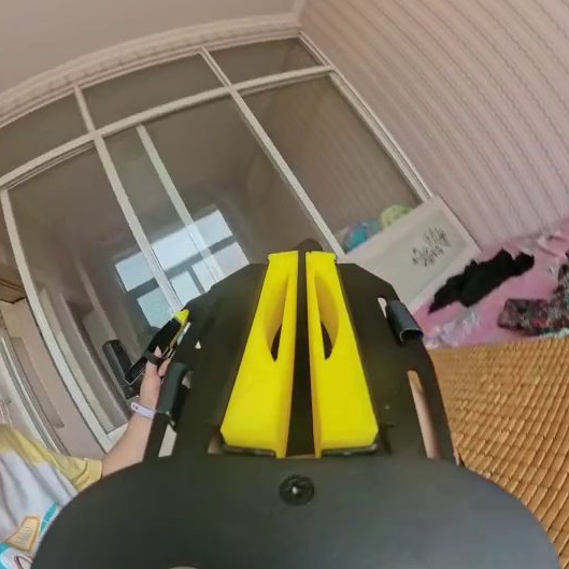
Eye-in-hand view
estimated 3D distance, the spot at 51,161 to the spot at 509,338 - 2.30 m
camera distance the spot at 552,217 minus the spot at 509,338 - 0.42 m
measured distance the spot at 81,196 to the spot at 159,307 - 0.77 m
